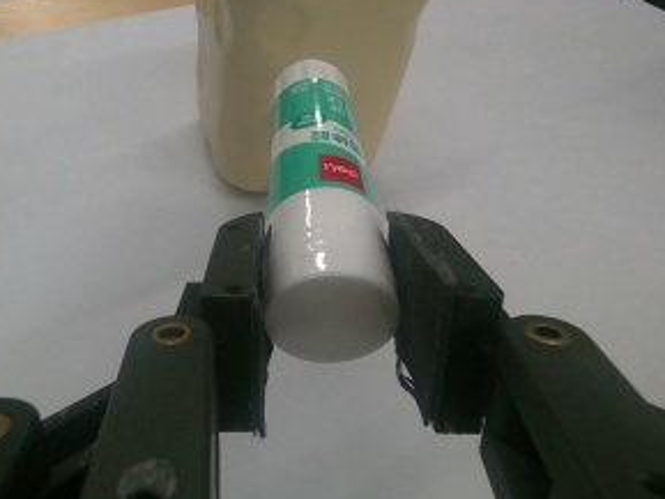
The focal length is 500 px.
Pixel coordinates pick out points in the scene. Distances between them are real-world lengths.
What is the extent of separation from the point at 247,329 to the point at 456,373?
0.033m

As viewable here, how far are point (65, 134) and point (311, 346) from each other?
221 millimetres

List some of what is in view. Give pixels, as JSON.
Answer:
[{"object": "white-and-green tube", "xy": [323, 189]}]

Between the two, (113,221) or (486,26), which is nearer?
(113,221)

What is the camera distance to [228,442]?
0.545ft

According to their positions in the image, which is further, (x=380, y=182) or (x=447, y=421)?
(x=380, y=182)

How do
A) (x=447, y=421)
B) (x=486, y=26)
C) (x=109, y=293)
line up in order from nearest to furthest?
1. (x=447, y=421)
2. (x=109, y=293)
3. (x=486, y=26)

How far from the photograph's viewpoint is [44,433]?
0.196 feet

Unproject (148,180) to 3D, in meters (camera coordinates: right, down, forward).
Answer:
(-0.091, -0.034, 0.238)

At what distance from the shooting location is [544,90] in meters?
0.369

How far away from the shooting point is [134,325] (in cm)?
18.7

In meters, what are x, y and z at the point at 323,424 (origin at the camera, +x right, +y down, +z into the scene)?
(-0.004, 0.062, 0.178)

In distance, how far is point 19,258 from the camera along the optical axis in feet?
0.639

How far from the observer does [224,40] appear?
7.35 inches

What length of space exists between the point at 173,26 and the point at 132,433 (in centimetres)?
34.9

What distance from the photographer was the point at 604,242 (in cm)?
27.3

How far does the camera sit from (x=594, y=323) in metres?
0.235

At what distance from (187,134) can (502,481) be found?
239 millimetres
